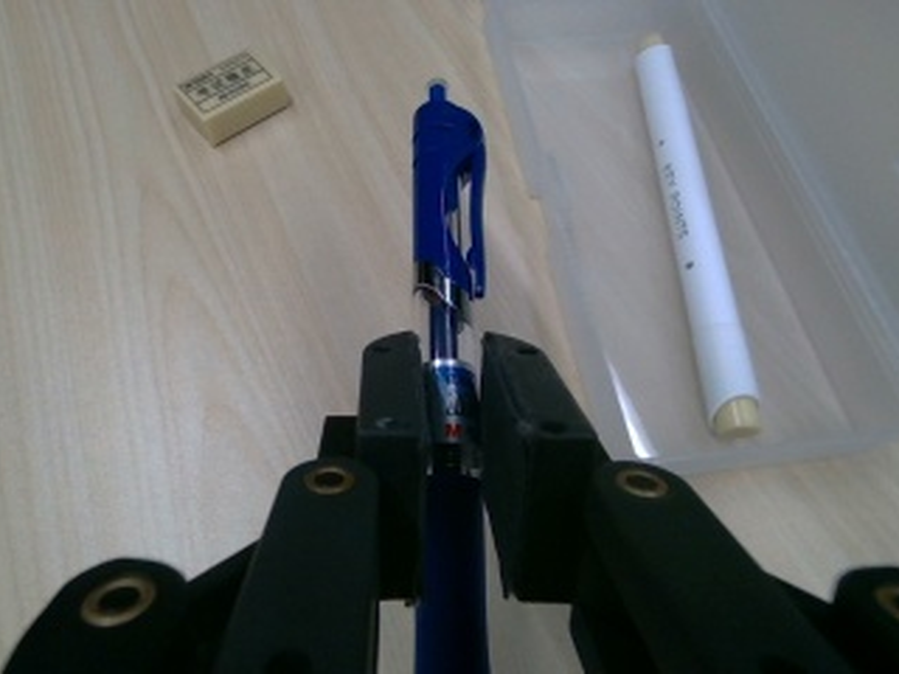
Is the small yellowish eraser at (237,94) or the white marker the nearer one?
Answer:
the white marker
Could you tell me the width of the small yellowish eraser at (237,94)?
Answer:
2.3 cm
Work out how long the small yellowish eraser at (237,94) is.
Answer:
3.4 cm
